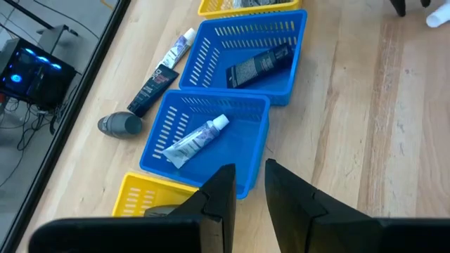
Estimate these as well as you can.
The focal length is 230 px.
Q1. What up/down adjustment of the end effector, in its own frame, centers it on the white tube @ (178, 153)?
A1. 8.4 cm down

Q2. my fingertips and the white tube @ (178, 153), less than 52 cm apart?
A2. yes

